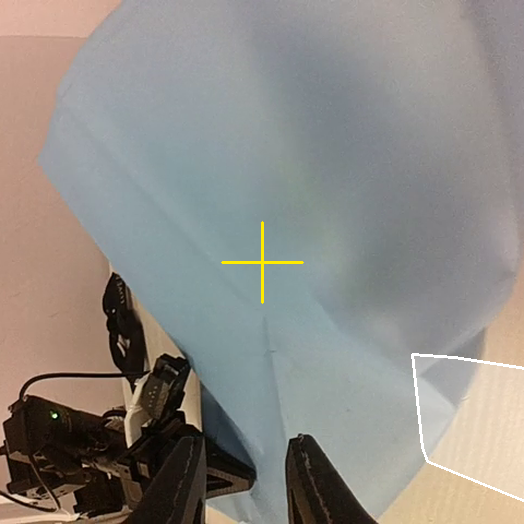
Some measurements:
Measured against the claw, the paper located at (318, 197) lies right.
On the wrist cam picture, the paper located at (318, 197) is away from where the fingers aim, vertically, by 3.2 centimetres up.
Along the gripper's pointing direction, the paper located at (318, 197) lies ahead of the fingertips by 13.0 centimetres.
